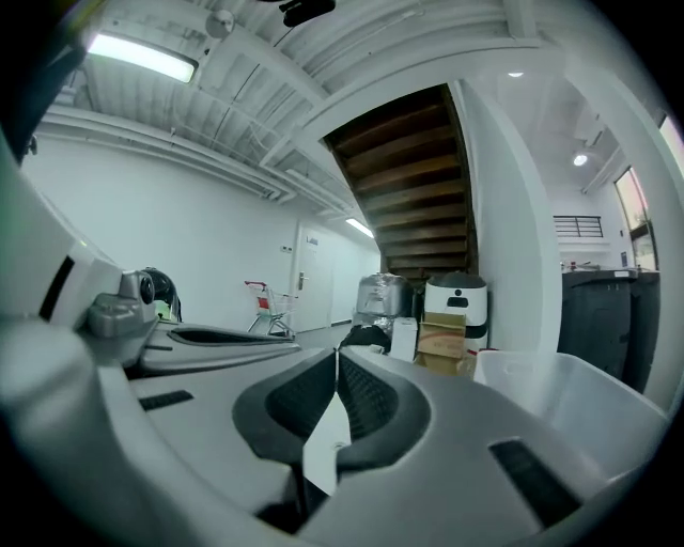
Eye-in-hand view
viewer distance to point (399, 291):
156 cm
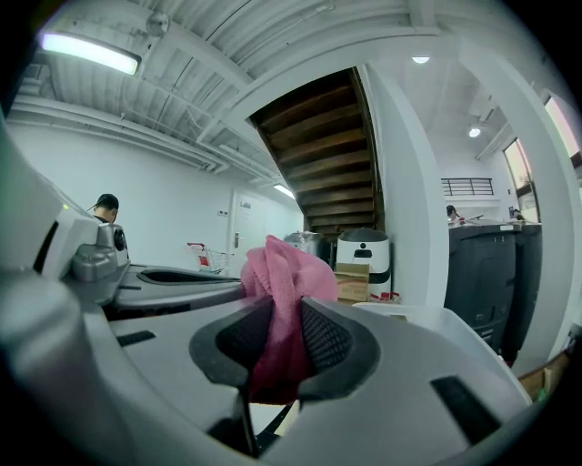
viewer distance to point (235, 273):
271 cm
